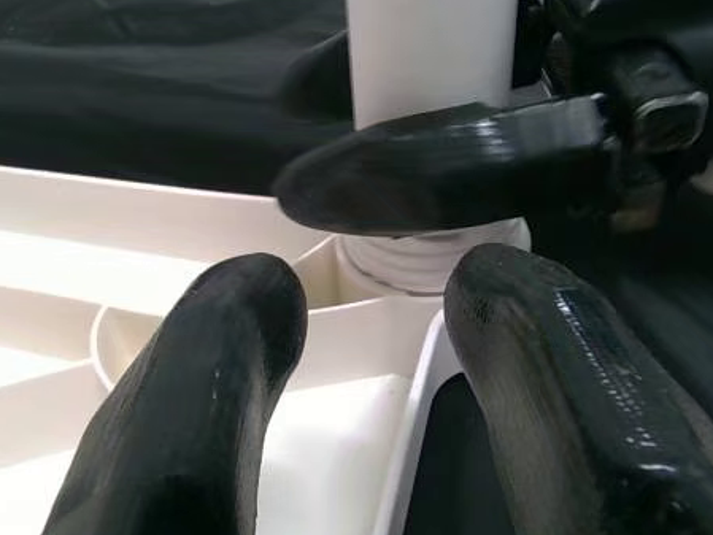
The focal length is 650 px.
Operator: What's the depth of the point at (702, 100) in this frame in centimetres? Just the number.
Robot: 11.8
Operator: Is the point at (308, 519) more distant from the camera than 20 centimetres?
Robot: No
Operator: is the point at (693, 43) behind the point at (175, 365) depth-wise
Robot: Yes
